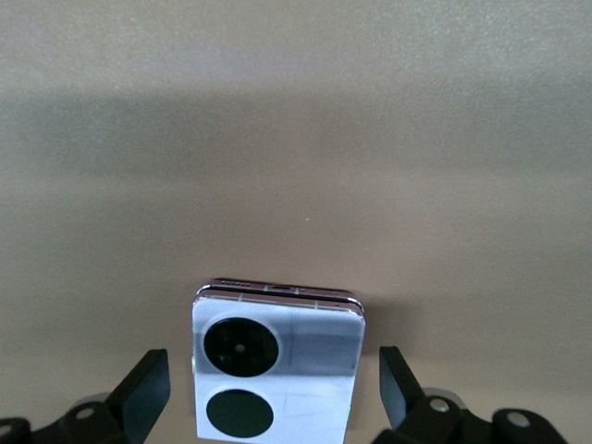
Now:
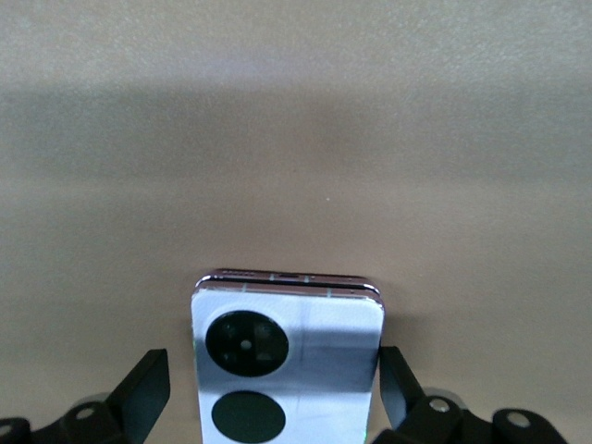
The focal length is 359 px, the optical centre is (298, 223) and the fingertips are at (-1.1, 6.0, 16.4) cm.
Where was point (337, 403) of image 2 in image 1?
[320, 404]
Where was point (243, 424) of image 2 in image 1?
[235, 420]
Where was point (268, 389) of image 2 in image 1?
[259, 389]
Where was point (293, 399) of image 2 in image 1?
[281, 398]
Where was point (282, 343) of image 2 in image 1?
[273, 348]
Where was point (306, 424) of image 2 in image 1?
[292, 421]
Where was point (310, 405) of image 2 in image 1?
[296, 404]
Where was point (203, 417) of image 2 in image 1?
[199, 413]
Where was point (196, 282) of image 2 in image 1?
[197, 290]
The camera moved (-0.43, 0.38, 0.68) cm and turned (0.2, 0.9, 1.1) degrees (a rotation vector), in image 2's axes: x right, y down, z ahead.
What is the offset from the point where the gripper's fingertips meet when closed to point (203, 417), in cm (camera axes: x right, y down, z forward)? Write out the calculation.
Match in image 1: (199, 413)
Lens distortion: small
Corrected for the turn = (199, 413) rotated by (-0.2, -0.9, -1.1) degrees = (196, 417)
Parallax in x = 196 - 203 = -7 px, too small to triangulate
Depth ≈ 15.4 cm
Right of the camera = (x - centre x) * depth / focal length = (203 - 298) * 15.4 / 359 = -4.1 cm
Down from the camera = (y - centre y) * depth / focal length = (417 - 223) * 15.4 / 359 = 8.3 cm
From the fingertips = (right, down, depth) - fingertips = (-4.1, 8.3, 15.4) - (-1.1, 6.0, 16.4) = (-3.0, 2.3, -1.0) cm
Between the fingers? no
